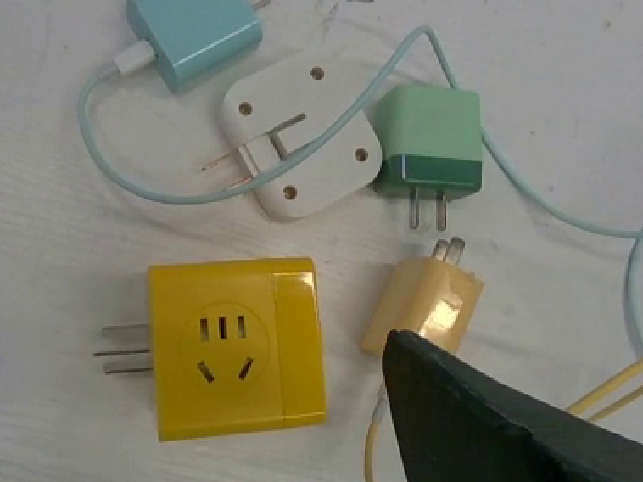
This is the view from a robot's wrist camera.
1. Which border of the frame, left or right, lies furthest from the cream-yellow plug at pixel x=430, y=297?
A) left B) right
A)
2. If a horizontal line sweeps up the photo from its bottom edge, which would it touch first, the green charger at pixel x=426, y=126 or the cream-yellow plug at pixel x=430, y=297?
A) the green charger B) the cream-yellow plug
B)
